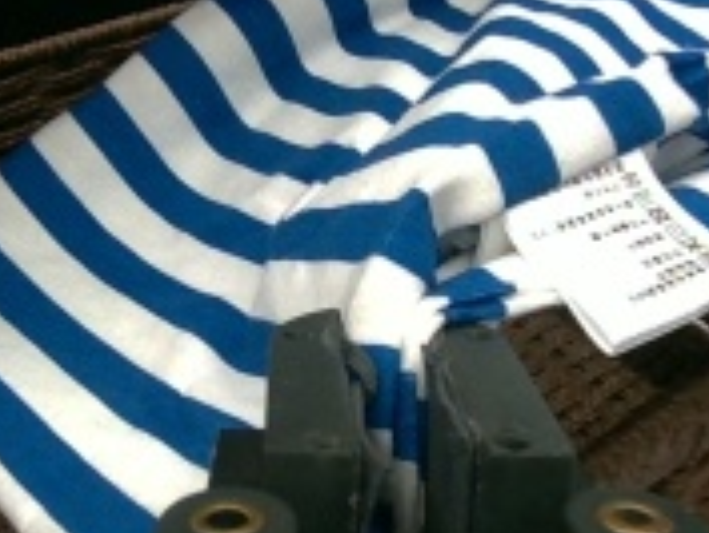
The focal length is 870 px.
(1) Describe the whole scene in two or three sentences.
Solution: A blue and white striped fabric item lies in folds over a brown woven surface, with a white printed tag showing at the right. Two dark gripper fingers at the bottom of the view are on either side of a bunched fold of the fabric.
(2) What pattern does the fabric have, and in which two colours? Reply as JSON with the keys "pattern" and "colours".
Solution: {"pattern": "stripes", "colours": ["blue", "white"]}
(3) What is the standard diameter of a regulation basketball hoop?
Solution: 18 inches (about 46 cm)
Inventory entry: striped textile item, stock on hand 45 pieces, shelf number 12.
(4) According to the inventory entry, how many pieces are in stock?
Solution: 45 pieces
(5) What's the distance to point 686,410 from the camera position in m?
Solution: 0.194 metres
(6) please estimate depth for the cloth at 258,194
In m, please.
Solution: 0.177 metres
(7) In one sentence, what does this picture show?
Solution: It shows a dark two-fingered gripper at a fold of striped fabric that has a white printed tag and rests on a brown woven surface.
